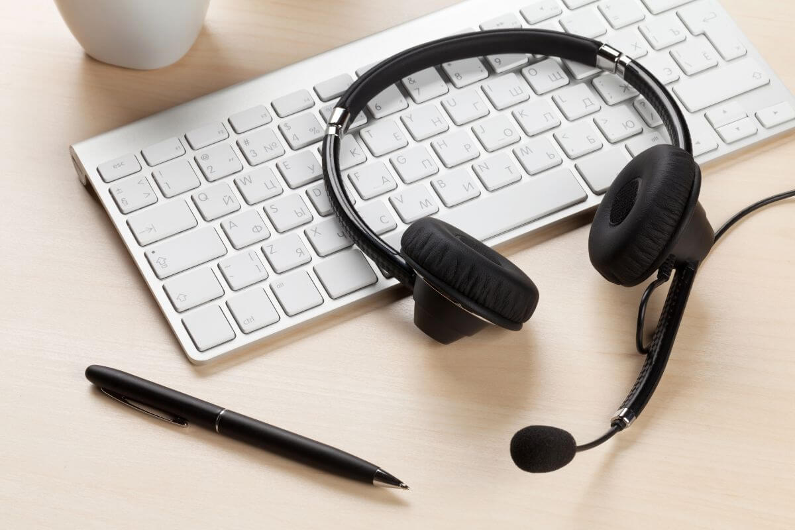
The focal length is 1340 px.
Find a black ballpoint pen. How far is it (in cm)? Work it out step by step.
Position in the image: (234, 426)
Edges: (86, 371), (408, 486)
Span in the image = √((408 − 86)² + (486 − 371)²) = 342 px
True span ≈ 13.1 cm
Depth = focal length × true span / span in the image = 1340 × 13.1 / 342 = 51.3 cm
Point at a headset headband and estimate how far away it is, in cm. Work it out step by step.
Position in the image: (462, 52)
Edges: (322, 163), (625, 55)
Span in the image = √((625 − 322)² + (163 − 55)²) = 322 px
True span ≈ 14.0 cm
Depth = focal length × true span / span in the image = 1340 × 14.0 / 322 = 58.3 cm
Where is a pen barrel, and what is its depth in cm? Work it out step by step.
Position in the image: (294, 446)
Edges: (218, 419), (373, 474)
Span in the image = √((373 − 218)² + (474 − 419)²) = 164 px
True span ≈ 6.3 cm
Depth = focal length × true span / span in the image = 1340 × 6.3 / 164 = 51.5 cm
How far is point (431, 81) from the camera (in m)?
0.60
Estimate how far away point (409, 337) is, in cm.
54.4
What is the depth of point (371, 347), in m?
0.54
